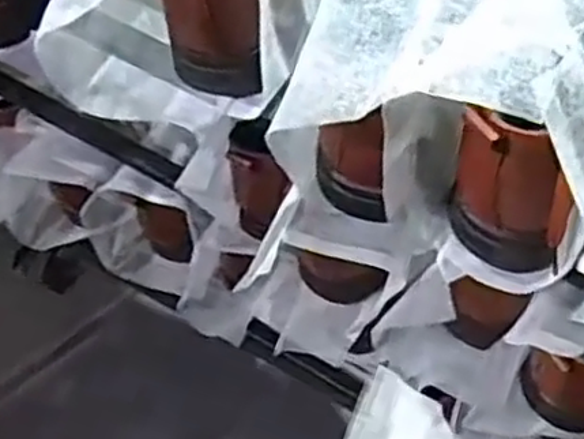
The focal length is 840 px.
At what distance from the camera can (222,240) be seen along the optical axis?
0.94 m

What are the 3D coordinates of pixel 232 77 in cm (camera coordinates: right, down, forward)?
(-4.1, -10.8, 63.3)

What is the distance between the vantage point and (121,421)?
1615 millimetres

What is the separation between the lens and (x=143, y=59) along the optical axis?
0.65 metres

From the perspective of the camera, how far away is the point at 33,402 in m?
1.67

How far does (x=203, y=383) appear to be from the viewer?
1.57 metres

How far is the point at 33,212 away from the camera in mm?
1138

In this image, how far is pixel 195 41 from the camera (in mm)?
596

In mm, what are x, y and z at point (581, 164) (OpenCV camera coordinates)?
(148, -28, 409)

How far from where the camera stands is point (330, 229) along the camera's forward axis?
0.65m

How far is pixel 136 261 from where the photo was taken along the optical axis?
112.6 centimetres

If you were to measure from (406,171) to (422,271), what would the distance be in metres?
0.18

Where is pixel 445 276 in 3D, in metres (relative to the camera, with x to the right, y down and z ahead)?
(0.120, 0.042, 0.634)

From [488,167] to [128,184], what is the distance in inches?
22.50
